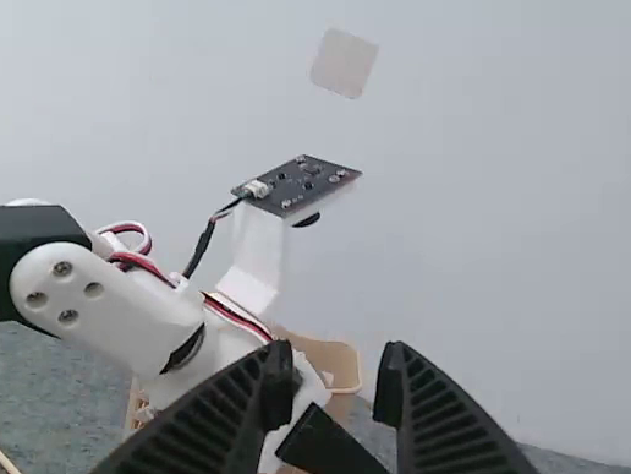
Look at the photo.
- Which is farther out, the point at (555, 120) or the point at (72, 274)?
(1) the point at (555, 120)
(2) the point at (72, 274)
- 1
- The point at (25, 288) vs the point at (472, 17), which is nearer the lens?
(1) the point at (472, 17)
(2) the point at (25, 288)
- 2
- Where along the depth axis is the point at (613, 194), counting from the camera?
(1) 101.9 cm
(2) 59.8 cm
- 2
- Find the distance between the point at (69, 256) and the camera.
(1) 17.0 cm
(2) 11.2 cm
- 1
